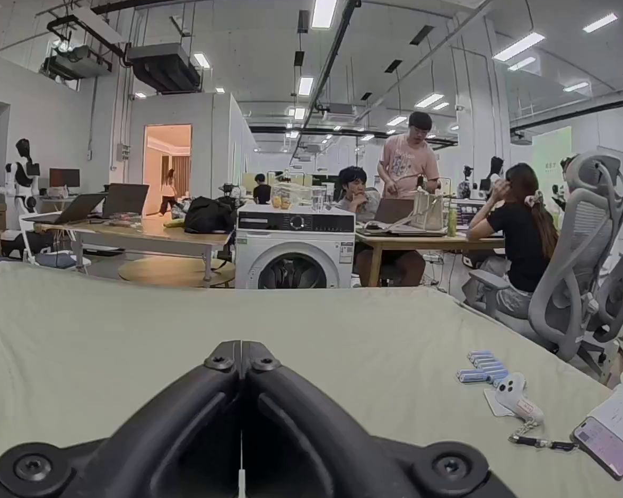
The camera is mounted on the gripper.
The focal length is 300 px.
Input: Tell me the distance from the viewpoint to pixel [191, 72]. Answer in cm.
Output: 493.7
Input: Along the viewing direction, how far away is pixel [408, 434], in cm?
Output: 43.5
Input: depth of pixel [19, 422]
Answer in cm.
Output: 25.9
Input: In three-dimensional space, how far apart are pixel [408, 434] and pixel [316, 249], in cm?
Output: 109.8
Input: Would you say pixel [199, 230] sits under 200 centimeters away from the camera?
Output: Yes
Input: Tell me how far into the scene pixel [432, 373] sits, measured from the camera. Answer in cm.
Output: 61.8
